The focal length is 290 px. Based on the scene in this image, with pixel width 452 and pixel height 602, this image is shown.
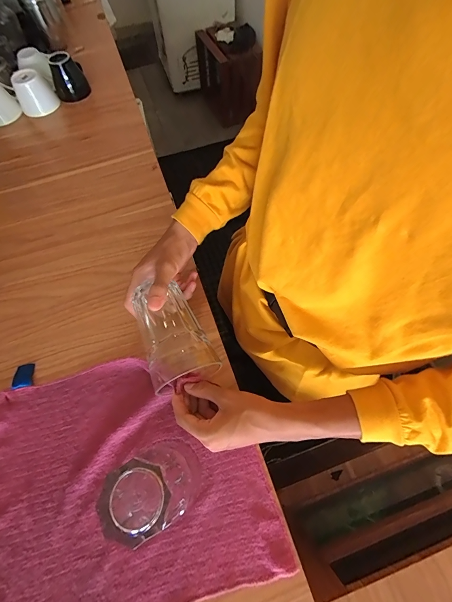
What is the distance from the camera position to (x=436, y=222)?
0.179 metres

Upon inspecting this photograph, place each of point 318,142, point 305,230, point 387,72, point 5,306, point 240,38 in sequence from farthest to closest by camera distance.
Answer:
point 240,38 → point 5,306 → point 305,230 → point 318,142 → point 387,72

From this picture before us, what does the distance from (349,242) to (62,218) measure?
0.534 m

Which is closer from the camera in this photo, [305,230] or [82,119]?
[305,230]

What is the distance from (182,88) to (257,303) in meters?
2.453

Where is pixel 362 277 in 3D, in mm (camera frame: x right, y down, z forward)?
(120, -20, 253)

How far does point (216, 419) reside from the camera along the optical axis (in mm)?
330

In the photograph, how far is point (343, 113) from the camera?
0.194 m

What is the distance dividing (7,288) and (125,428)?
1.081 ft

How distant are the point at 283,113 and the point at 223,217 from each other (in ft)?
0.603

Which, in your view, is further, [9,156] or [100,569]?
[9,156]

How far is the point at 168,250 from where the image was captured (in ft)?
1.256

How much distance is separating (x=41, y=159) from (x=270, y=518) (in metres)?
0.788

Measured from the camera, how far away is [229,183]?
0.390 m

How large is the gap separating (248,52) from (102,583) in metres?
2.361

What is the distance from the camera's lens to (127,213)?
0.557 meters

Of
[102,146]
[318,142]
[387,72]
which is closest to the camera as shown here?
[387,72]

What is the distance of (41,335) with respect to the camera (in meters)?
0.458

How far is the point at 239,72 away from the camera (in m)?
1.797

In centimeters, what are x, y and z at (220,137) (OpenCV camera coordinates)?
(-3.8, -123.2, 217.1)

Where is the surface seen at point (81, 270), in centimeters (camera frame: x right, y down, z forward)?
(-25.2, -5.3, 50.3)

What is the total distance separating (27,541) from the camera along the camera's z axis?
1.123 feet
